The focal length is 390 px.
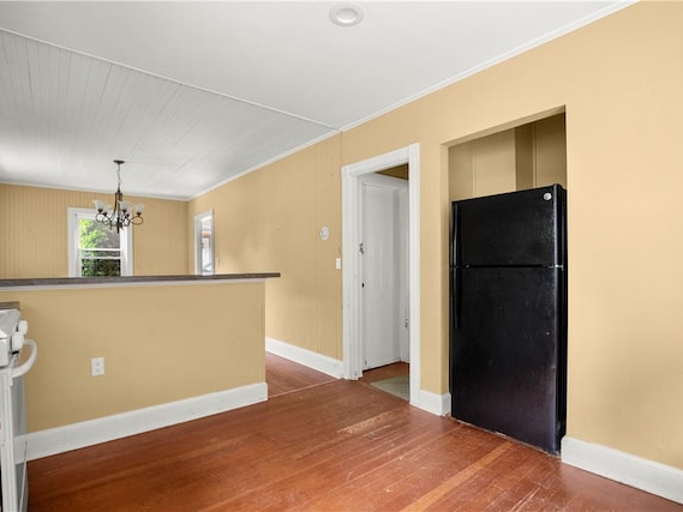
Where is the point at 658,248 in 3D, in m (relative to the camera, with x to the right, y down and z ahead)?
(1.56, -0.04, 1.93)

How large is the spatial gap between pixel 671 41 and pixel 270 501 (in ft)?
9.67

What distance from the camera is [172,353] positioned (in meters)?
2.87

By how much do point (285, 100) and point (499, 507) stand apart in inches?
121

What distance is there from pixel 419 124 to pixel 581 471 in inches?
98.9

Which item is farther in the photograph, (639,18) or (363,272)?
(363,272)

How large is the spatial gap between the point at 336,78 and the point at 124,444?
9.37 ft

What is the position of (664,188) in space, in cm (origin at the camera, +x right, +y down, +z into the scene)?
(157, -33, 191)

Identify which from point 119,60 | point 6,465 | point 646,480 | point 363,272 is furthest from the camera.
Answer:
point 363,272

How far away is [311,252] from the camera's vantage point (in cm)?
434

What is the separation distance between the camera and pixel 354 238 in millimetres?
3755

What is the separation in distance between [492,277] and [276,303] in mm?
3048

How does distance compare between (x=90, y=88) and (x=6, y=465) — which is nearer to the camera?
(x=6, y=465)

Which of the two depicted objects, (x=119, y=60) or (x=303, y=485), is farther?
(x=119, y=60)

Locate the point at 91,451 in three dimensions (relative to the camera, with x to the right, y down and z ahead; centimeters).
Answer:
(-153, 120, 242)

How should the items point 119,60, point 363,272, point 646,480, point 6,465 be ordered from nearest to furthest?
point 6,465
point 646,480
point 119,60
point 363,272

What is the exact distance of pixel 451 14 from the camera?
6.97 ft

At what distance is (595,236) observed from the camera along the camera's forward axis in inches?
84.5

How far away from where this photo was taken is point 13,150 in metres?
4.58

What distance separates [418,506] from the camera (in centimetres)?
184

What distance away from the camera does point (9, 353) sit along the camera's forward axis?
4.40 ft

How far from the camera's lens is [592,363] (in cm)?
216

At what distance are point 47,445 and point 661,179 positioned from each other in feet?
12.1
